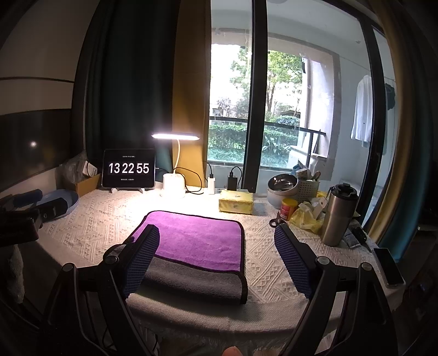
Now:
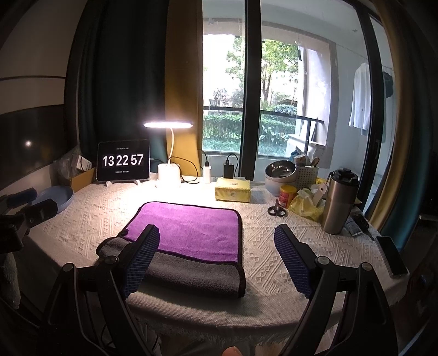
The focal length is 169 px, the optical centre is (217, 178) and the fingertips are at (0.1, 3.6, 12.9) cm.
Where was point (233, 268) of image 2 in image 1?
[235, 277]
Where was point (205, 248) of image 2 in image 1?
[209, 257]
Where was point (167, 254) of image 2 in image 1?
[172, 262]
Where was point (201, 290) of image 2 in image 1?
[204, 297]
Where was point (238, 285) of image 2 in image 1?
[241, 293]
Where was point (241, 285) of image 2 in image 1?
[244, 292]
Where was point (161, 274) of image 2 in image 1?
[167, 281]
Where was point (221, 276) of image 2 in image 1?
[224, 284]
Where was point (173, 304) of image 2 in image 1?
[178, 309]
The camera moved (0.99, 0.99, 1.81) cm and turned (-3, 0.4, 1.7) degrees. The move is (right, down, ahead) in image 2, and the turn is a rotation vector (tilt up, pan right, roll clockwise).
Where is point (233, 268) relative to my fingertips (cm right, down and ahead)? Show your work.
Match in image 1: (235, 277)
Lens distortion: too large to triangulate
Depth by eye ≈ 27.9 cm
Right of the camera ≈ 2.9 cm
Down from the camera ≈ 16.5 cm
From the fingertips = (right, down, depth) - fingertips = (2.9, 16.5, 27.9) - (0.1, 3.6, 12.9) = (2.8, 12.9, 15.0) cm
Would closing now pinch that exact spot? no
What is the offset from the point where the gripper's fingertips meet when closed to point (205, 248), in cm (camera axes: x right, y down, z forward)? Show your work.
Match in image 1: (209, 257)
Lens distortion: small
Without the rotation = (209, 257) rotated by (3, -0.4, -1.7) degrees = (210, 247)
Parallax in x = 210 - 205 = 5 px, too small to triangulate
Depth by eye ≈ 34.9 cm
Right of the camera ≈ -2.5 cm
Down from the camera ≈ 15.3 cm
From the fingertips = (right, down, depth) - fingertips = (-2.5, 15.3, 34.9) - (0.1, 3.6, 12.9) = (-2.6, 11.7, 22.0) cm
Would closing now pinch that exact spot? no
